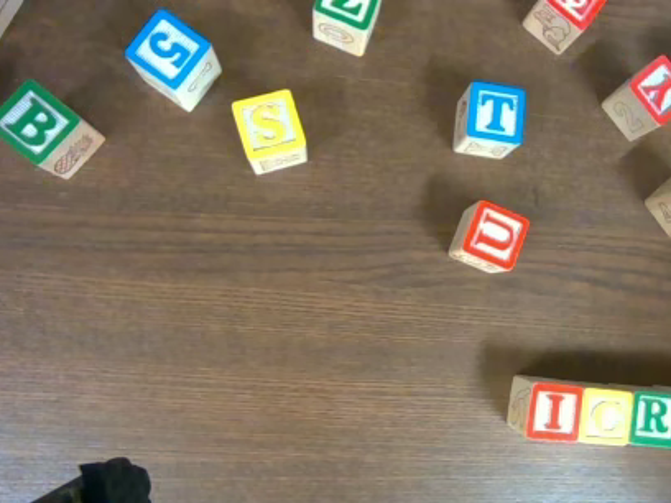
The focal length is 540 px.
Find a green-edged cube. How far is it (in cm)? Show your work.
Pixel: (658, 405)
Edge pixels: (653, 445), (658, 391)
Span in the image = sqrt((658 - 653)^2 + (445 - 391)^2) = 54 px
Actual span ≈ 3.0 cm
Distance from the camera = focal length * actual span / span in the image = 540 * 3.0 / 54 = 30.0 cm
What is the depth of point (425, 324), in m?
0.309
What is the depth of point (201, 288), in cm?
28.9
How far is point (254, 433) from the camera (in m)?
0.293
